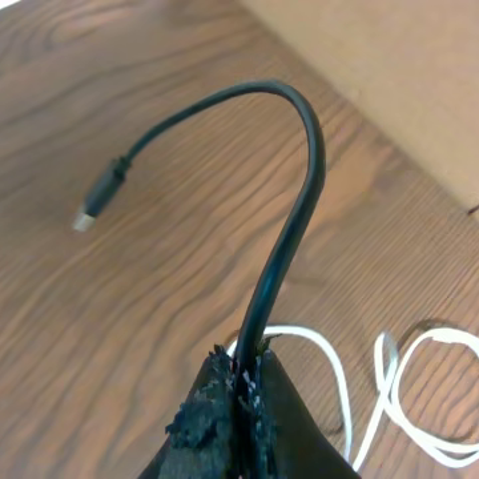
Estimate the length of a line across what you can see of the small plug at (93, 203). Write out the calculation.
True span ~ 6.9 cm
Edges: (75, 229), (125, 161)
Span in pixels = sqrt((125 - 75)**2 + (229 - 161)**2) = 84 px
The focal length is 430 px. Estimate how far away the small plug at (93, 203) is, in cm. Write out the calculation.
Depth = focal length * true span / span in pixels = 430 * 6.9 / 84 = 35.3 cm
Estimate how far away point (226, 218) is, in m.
0.349
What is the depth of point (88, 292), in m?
0.308
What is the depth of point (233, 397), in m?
0.077
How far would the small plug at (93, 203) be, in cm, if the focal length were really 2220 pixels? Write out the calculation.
Depth = focal length * true span / span in pixels = 2220 * 6.9 / 84 = 182.4 cm
